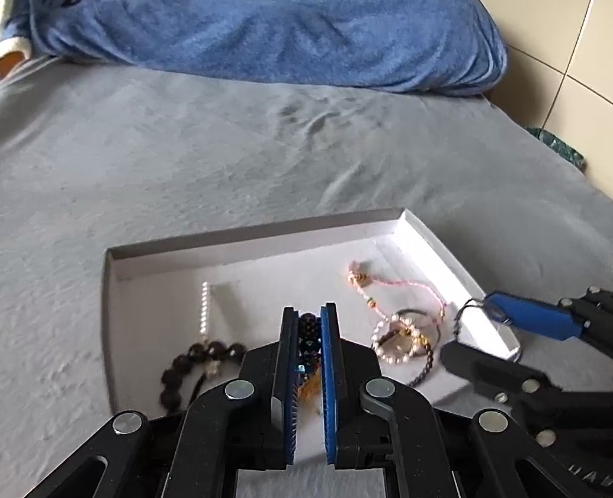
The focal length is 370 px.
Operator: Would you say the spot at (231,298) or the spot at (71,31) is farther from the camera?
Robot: the spot at (71,31)
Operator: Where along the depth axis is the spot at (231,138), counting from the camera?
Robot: 49.1 cm
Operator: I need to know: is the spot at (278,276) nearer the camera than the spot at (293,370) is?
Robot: no
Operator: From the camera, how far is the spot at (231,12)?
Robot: 71.3 cm
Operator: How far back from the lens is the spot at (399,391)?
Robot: 7.7 cm
